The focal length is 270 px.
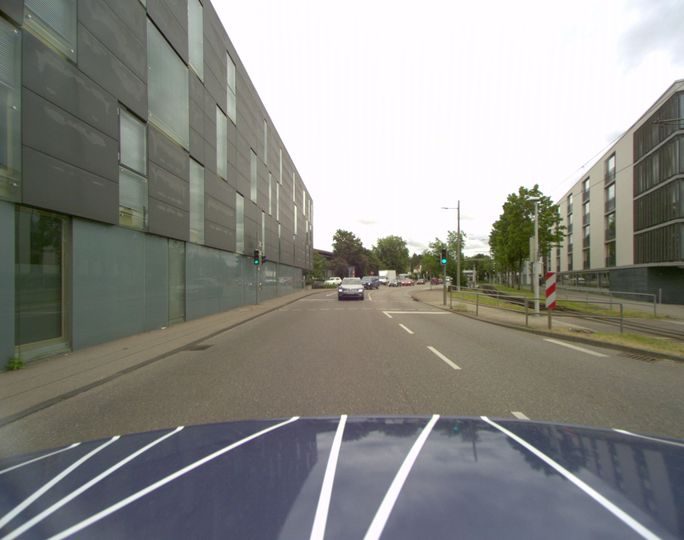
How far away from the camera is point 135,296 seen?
25.1 feet

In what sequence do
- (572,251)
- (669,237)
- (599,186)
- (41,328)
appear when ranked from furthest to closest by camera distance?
(572,251), (599,186), (669,237), (41,328)

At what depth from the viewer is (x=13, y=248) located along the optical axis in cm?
498

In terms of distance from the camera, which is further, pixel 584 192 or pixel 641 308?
pixel 584 192

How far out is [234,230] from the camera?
1381 centimetres

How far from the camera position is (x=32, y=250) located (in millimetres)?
5302

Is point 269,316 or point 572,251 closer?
point 269,316

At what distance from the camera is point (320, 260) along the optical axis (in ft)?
171

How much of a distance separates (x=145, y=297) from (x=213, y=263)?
4107mm

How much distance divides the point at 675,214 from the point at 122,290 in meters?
28.4

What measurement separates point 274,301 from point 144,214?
1188 centimetres

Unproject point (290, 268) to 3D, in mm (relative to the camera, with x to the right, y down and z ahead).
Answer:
(-4946, -65, 26284)

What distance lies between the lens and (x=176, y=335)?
8249mm

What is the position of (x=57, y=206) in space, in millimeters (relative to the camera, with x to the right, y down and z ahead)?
(-5767, -1279, 5617)

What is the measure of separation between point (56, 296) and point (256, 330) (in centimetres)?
483

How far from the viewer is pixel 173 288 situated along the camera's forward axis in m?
9.49

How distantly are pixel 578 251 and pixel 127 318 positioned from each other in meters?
44.8

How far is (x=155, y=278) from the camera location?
334 inches

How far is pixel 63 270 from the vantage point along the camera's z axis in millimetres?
5928

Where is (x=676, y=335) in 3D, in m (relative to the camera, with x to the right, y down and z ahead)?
(9.60, 1.90, 7.68)

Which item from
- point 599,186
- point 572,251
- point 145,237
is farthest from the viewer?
point 572,251

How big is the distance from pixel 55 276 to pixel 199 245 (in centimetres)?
524
